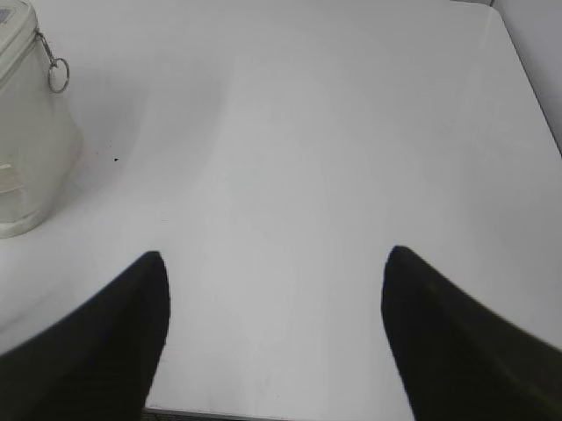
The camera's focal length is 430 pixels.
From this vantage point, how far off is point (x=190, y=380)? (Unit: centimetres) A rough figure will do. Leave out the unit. 30
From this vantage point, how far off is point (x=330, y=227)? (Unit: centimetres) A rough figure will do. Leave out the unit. 37
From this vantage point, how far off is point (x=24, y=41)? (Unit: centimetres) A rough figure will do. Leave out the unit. 30
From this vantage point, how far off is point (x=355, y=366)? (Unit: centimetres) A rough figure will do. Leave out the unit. 31
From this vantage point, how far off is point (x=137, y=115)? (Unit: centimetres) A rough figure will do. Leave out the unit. 44
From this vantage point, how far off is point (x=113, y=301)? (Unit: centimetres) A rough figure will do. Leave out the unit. 9
